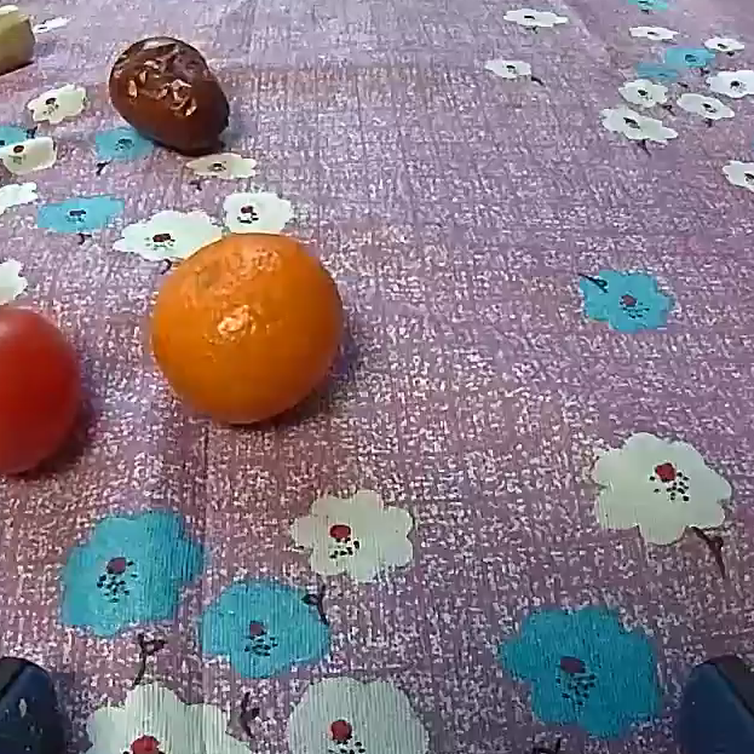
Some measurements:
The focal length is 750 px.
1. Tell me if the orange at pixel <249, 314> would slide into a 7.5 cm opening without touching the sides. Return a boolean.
True
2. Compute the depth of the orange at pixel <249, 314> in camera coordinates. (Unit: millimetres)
It's 126 mm away.
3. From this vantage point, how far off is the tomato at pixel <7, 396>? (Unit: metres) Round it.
Approximately 0.12 m.
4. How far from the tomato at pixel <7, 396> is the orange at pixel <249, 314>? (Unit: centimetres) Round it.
I get 5 cm.
